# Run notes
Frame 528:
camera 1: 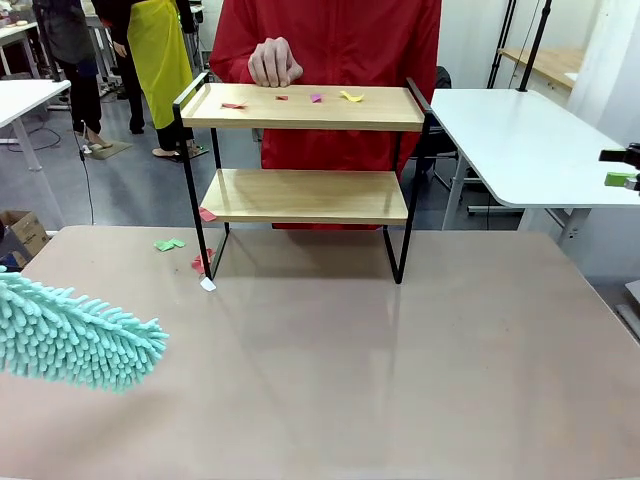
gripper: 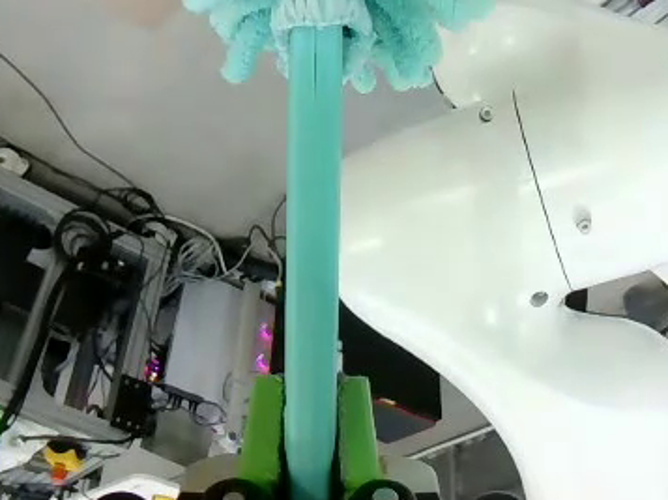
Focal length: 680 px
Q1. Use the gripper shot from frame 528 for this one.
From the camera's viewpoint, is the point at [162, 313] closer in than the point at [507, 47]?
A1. No.

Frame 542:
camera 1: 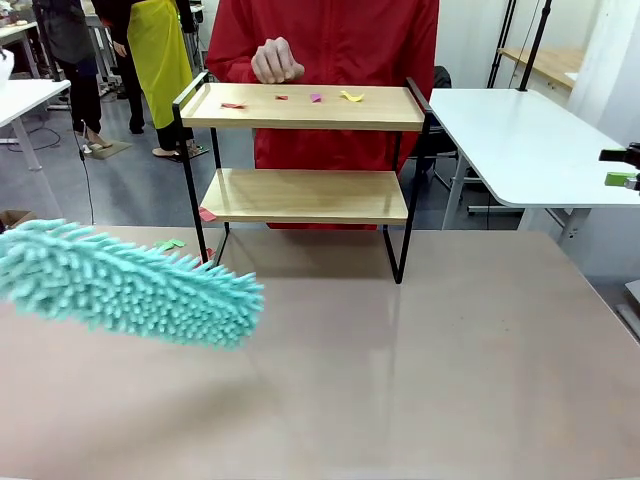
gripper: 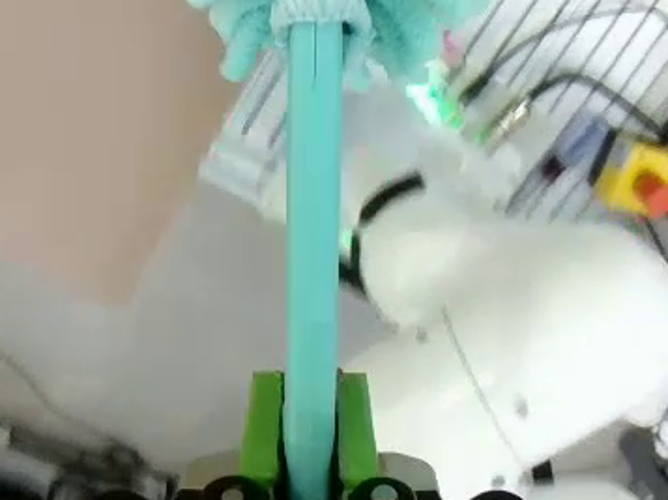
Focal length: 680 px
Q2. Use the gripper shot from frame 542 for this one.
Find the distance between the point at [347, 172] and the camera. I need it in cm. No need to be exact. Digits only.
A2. 57

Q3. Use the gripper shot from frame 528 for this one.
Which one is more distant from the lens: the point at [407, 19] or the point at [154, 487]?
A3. point at [154, 487]

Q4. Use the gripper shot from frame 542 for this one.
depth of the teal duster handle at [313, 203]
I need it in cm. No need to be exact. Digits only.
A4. 12

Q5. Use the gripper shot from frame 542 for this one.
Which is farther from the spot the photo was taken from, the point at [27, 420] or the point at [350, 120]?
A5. point at [27, 420]

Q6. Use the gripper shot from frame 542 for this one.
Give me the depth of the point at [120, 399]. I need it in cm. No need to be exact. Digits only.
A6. 182

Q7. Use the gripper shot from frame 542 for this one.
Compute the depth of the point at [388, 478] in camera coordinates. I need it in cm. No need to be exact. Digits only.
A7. 11

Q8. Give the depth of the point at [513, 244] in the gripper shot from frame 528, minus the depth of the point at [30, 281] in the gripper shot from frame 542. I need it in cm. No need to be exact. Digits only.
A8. -126

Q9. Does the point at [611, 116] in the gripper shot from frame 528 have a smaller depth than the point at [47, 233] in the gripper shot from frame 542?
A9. Yes.

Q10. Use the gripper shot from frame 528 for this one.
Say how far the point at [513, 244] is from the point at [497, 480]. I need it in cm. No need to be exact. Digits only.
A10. 324

